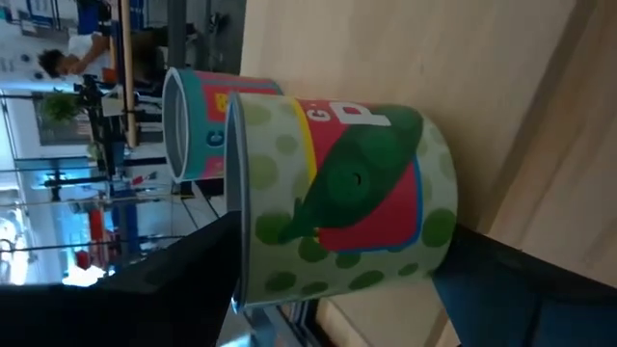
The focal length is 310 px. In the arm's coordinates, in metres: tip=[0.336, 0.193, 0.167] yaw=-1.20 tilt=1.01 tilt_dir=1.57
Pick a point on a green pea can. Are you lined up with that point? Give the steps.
Green pea can: pixel (336, 201)
Going straight down, the gripper lands at: (545, 197)
Error right in the picture ≈ 0.026 m (as if seen from straight overhead; perspective puts the point's pixel left of the landing spot)
Error up in the picture ≈ 0.014 m
Picture right, in the arm's axes = (cos(yaw), sin(yaw)) = (cos(-1.20), sin(-1.20)) = (0.362, -0.932)
Picture up, in the arm's axes = (-sin(yaw), cos(yaw)) = (0.932, 0.362)
Move = error right × picture right + error up × picture up = 0.026 × (0.362, -0.932) + 0.014 × (0.932, 0.362) = (0.022, -0.019) m
Goal = tip + move = (0.336, 0.193) + (0.022, -0.019) = (0.358, 0.174) m
Length of the move = √(0.022² + (-0.019)²) = 0.029 m
Lined up (within 0.02 m)? 0.029 ≥ 0.02, so no
